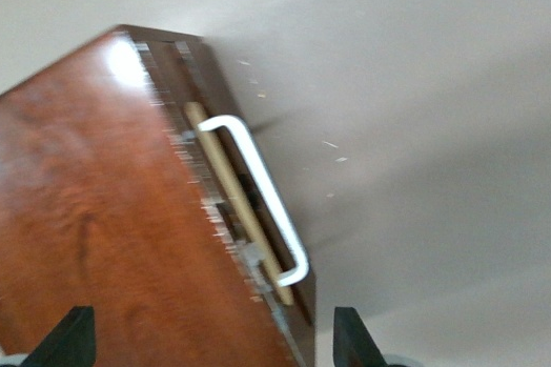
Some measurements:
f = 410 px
Input: Quick one: fingertip distance to the handle seen at [239, 129], in millimeters?
Output: 199
